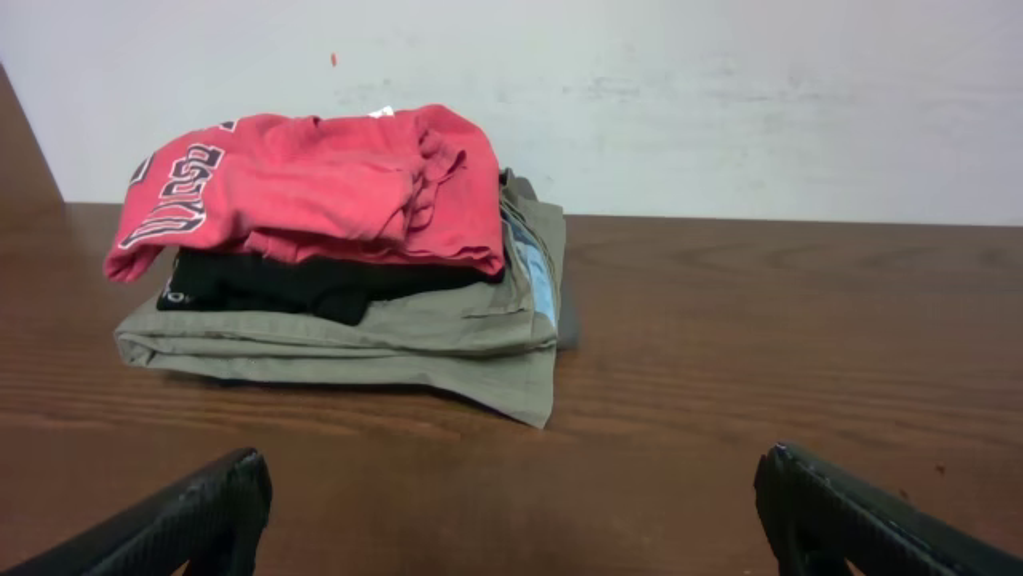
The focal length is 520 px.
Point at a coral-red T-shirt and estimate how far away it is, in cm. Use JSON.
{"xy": [320, 176], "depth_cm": 34.2}
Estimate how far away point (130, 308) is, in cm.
42.9
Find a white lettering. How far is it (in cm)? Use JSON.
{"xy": [176, 202], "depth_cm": 33.8}
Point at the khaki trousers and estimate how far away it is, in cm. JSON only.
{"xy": [384, 327], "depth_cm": 33.5}
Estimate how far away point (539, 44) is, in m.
0.518
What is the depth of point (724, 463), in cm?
30.7
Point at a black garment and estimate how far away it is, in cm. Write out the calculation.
Position in the image: (274, 287)
Edges: (329, 319), (332, 260)
Span in the image = √((332 - 329)² + (319 - 260)²) = 59 px
Actual span ≈ 3.8 cm
Distance = focal length · actual span / span in the image = 520 · 3.8 / 59 = 33.5 cm
